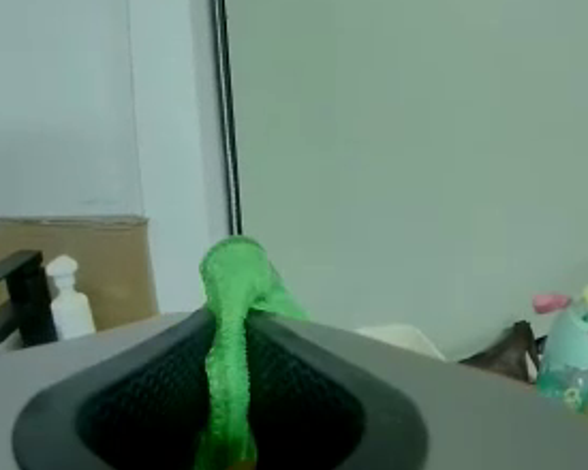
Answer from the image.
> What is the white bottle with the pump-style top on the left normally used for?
Dispensing liquid, such as soap or lotion.
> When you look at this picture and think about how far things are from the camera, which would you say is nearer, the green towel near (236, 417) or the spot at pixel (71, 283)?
The green towel near (236, 417).
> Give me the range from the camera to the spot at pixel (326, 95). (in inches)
Roughly 24.0 inches.
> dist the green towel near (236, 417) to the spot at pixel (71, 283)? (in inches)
Roughly 13.2 inches.
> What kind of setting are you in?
I'm indoors, near a grey surface with a plain pale wall behind it.
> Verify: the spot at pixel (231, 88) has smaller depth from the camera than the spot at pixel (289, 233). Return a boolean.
True
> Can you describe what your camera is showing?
A bright green cloth hangs between the dark jaws of my gripper, with a white bottle and a brown panel on the left and a mint-green item on the right, in front of a pale wall.
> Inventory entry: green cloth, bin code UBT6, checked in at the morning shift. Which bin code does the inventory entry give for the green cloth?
The bin code given for the green cloth is UBT6.
